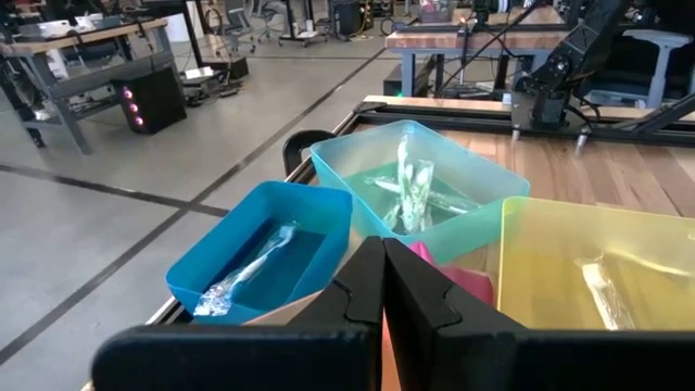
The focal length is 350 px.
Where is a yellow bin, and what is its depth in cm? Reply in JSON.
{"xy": [597, 262], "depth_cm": 36.4}
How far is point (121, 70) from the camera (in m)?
3.184
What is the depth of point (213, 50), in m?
5.007
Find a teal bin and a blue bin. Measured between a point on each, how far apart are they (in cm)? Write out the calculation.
Teal bin: pixel (355, 158), depth ≈ 56.8 cm
Blue bin: pixel (280, 202), depth ≈ 45.7 cm
Offset across the image ≈ 12.2 cm
Depth offset = 56.8 - 45.7 = 11.1 cm
Straight-line distance = √(offset across the image² + depth offset²) = √(12.2² + 11.1²) = 16.5 cm
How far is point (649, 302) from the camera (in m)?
0.331
